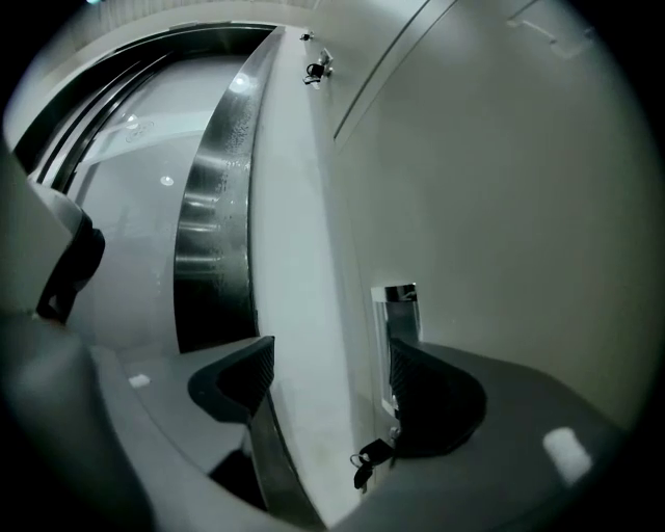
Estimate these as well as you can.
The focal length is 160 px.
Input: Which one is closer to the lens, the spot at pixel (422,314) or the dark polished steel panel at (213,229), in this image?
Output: the spot at pixel (422,314)
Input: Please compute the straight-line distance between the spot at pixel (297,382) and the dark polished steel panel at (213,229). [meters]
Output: about 0.174 m
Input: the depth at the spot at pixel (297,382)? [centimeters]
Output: about 13.5 cm
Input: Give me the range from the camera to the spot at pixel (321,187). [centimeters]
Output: about 18.9 cm
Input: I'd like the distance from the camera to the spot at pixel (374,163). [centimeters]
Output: about 10.8 cm
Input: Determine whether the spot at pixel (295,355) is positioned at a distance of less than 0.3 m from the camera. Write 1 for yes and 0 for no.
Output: 1
